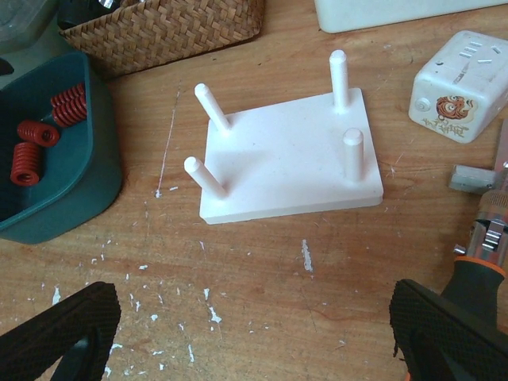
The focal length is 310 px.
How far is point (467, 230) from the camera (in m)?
0.22
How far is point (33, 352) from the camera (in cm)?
6.2
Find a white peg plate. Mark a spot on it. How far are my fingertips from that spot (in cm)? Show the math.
Where the fingertips would meet: at (254, 295), depth ~ 9.6 cm
White peg plate: at (286, 159), depth ~ 28.4 cm
Forward = object depth - fingertip depth = 28.4 - 9.6 = 18.8 cm
Right of the fingertips ~ 3.2 cm
Down from the fingertips ~ -6.0 cm
Straight-line distance = sqrt(forward**2 + right**2 + down**2) = sqrt(18.8**2 + 3.2**2 + (-6.0)**2) = 20.0 cm
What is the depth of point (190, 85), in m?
0.40
